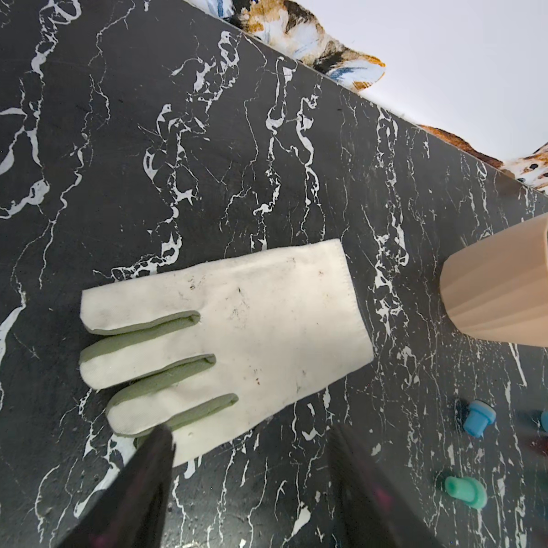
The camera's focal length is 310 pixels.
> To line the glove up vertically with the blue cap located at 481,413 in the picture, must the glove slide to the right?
yes
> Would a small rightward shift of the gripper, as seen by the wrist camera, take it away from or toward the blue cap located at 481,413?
toward
